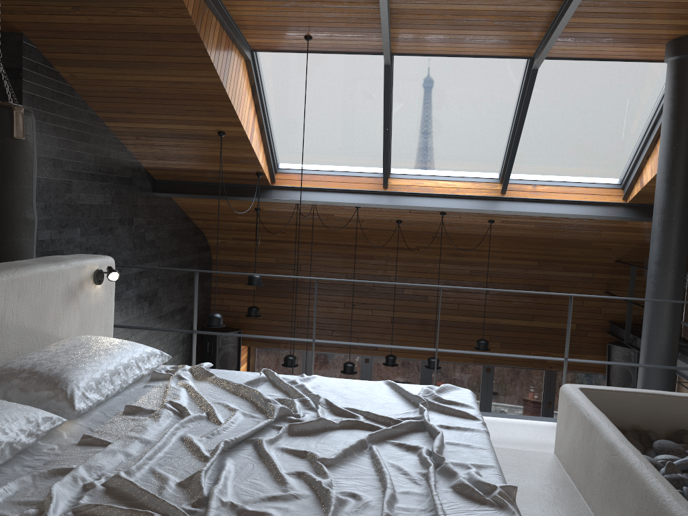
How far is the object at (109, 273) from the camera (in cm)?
311.8
